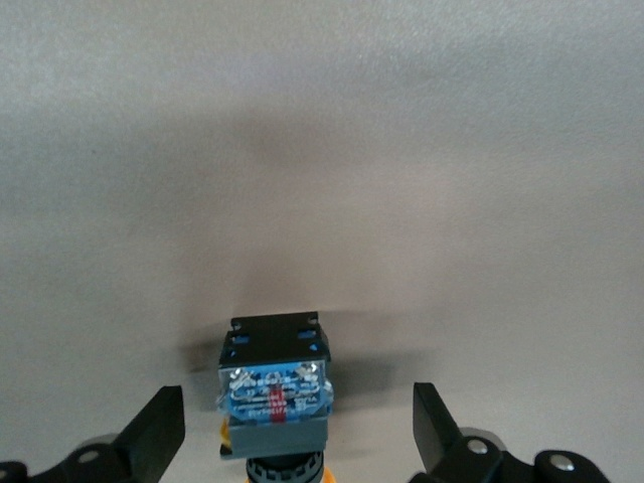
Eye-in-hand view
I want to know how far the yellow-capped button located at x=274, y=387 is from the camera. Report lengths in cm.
About 12.3 centimetres.
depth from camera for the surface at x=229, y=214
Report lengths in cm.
About 12.7 centimetres.
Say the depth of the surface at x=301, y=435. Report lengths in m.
About 0.131 metres.
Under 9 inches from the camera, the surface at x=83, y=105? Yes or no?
Yes.
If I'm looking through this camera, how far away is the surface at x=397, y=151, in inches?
About 4.9 inches.
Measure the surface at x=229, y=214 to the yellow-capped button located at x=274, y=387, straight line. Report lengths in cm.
About 5.7 centimetres.
